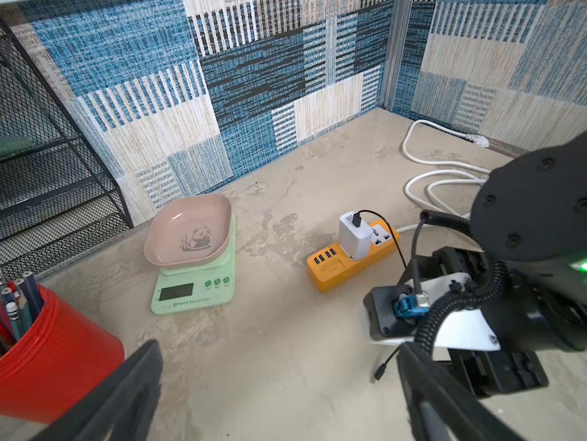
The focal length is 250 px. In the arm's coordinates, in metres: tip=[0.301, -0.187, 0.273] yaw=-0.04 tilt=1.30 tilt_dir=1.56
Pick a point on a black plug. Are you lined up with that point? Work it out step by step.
Black plug: at (380, 374)
Where the gripper would land if lowered vertically: below the image
Error right in the image ≈ 0.089 m
Error up in the image ≈ 0.061 m
Image right, in the arm's axes = (cos(yaw), sin(yaw)) = (cos(-0.04), sin(-0.04)) = (0.999, -0.040)
Image up, in the arm's axes = (-sin(yaw), cos(yaw)) = (0.040, 0.999)
Move = error right · image right + error up · image up = 0.089 · (0.999, -0.040) + 0.061 · (0.040, 0.999) = (0.091, 0.057) m
Goal = tip + move = (0.301, -0.187) + (0.091, 0.057) = (0.392, -0.130) m
Length of the move = √(0.091² + 0.057²) = 0.107 m
Lined up (within 0.02 m)? 0.107 ≥ 0.02, so no
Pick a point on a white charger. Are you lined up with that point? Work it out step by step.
White charger: at (356, 236)
Where the gripper would land if lowered vertically: below the image
Error right in the image ≈ 0.086 m
Error up in the image ≈ 0.206 m
Image right, in the arm's axes = (cos(yaw), sin(yaw)) = (cos(-0.04), sin(-0.04)) = (0.999, -0.040)
Image up, in the arm's axes = (-sin(yaw), cos(yaw)) = (0.040, 0.999)
Move = error right · image right + error up · image up = 0.086 · (0.999, -0.040) + 0.206 · (0.040, 0.999) = (0.094, 0.202) m
Goal = tip + move = (0.301, -0.187) + (0.094, 0.202) = (0.395, 0.015) m
Length of the move = √(0.094² + 0.202²) = 0.223 m
Lined up (within 0.02 m)? 0.223 ≥ 0.02, so no
